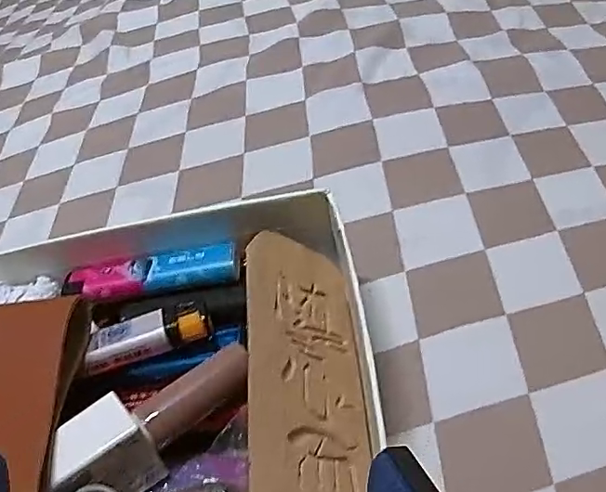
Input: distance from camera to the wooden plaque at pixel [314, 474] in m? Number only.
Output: 0.153
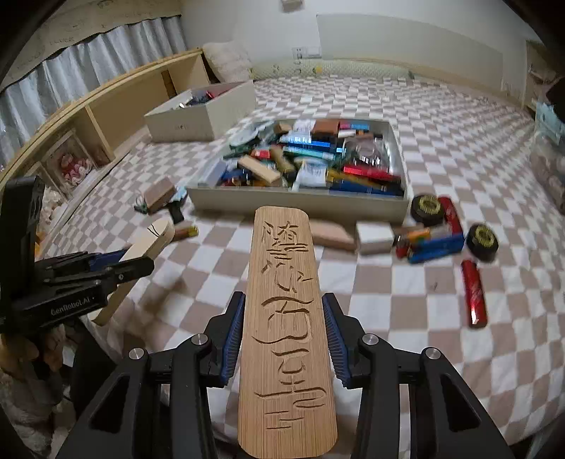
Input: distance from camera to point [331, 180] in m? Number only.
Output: 0.258
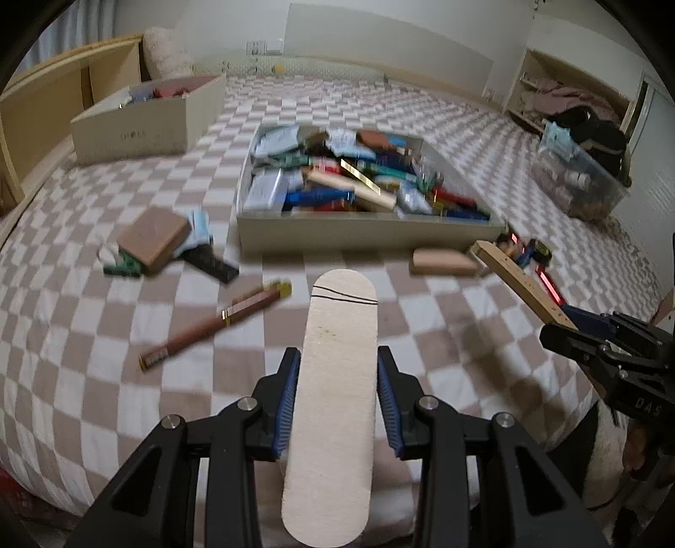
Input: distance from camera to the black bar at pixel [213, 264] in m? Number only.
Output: 0.215
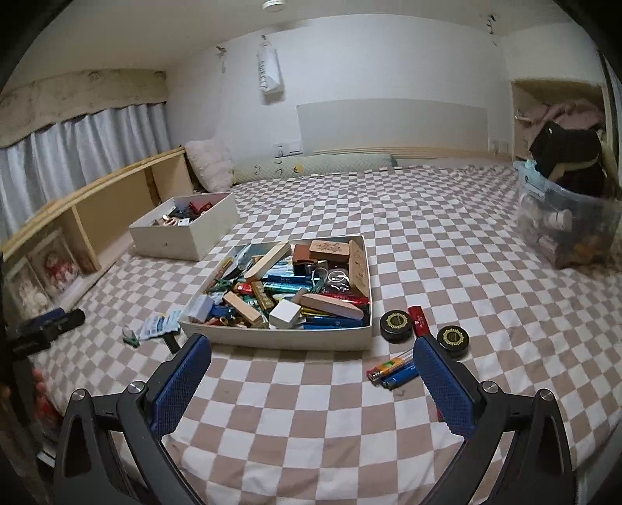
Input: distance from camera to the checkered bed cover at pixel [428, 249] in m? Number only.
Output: 0.503
